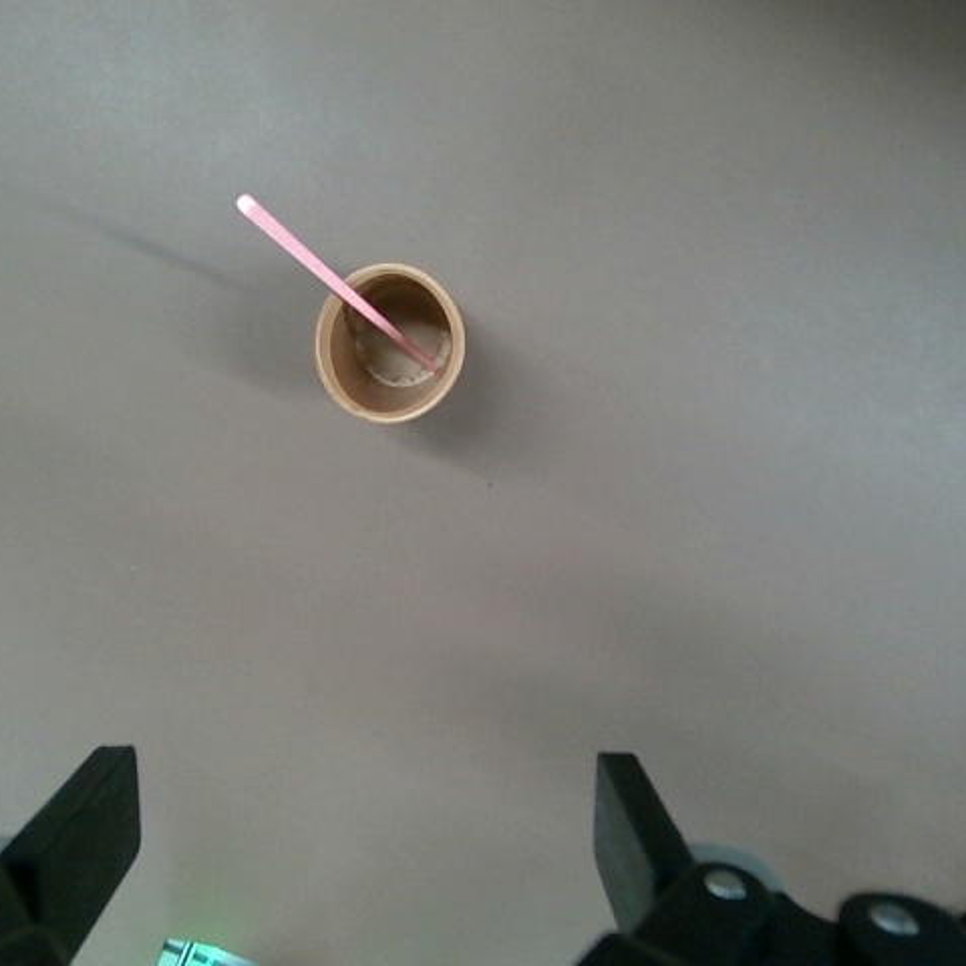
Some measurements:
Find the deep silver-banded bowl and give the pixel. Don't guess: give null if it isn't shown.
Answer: null
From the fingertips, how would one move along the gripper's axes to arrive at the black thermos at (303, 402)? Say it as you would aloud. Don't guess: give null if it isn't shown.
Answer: null
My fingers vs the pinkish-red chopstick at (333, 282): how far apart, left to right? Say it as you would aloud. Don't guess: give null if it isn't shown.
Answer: left: thirty-five millimetres
